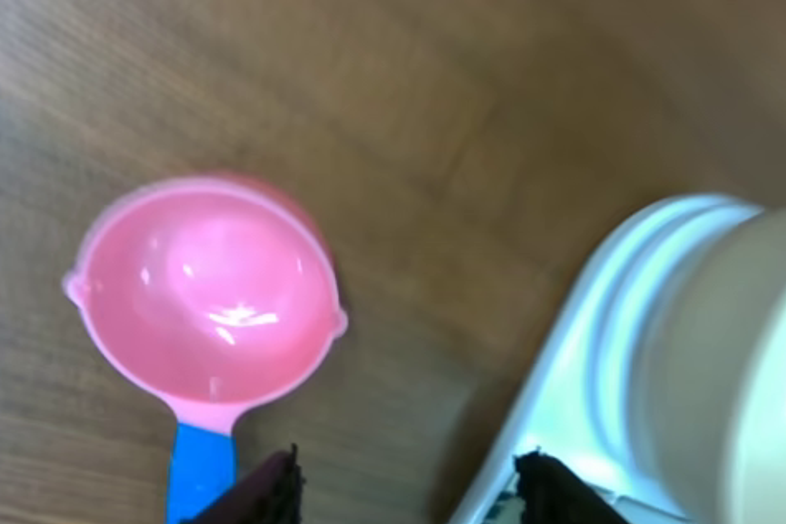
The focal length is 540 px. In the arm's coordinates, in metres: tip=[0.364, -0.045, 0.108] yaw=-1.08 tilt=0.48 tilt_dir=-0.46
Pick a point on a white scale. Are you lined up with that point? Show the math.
White scale: at (570, 417)
Where the gripper would land: (310, 345)
Error right in the picture ≈ 0.120 m
Error up in the picture ≈ -0.051 m
Picture right, in the arm's axes = (cos(yaw), sin(yaw)) = (cos(-1.08), sin(-1.08)) = (0.471, -0.882)
Picture up, in the arm's axes = (-sin(yaw), cos(yaw)) = (0.882, 0.471)
Move = error right * picture right + error up * picture up = 0.120 * (0.471, -0.882) + (-0.051) * (0.882, 0.471) = (0.012, -0.130) m
New position = tip + move = (0.364, -0.045) + (0.012, -0.130) = (0.376, -0.175) m
Distance to move = sqrt(0.012^2 + (-0.130)^2) = 0.131 m
Lined up (within 0.02 m)? 0.131 >= 0.02, so no
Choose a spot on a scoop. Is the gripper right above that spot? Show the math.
Scoop: at (202, 281)
Where the gripper would land: (310, 345)
Error right in the picture ≈ -0.033 m
Error up in the picture ≈ 0.022 m
Picture right, in the arm's axes = (cos(yaw), sin(yaw)) = (cos(-1.08), sin(-1.08)) = (0.471, -0.882)
Picture up, in the arm's axes = (-sin(yaw), cos(yaw)) = (0.882, 0.471)
Move = error right * picture right + error up * picture up = -0.033 * (0.471, -0.882) + 0.022 * (0.882, 0.471) = (0.004, 0.039) m
New position = tip + move = (0.364, -0.045) + (0.004, 0.039) = (0.368, -0.006) m
Distance to move = sqrt(0.004^2 + 0.039^2) = 0.039 m
Lined up (within 0.02 m)? 0.039 >= 0.02, so no
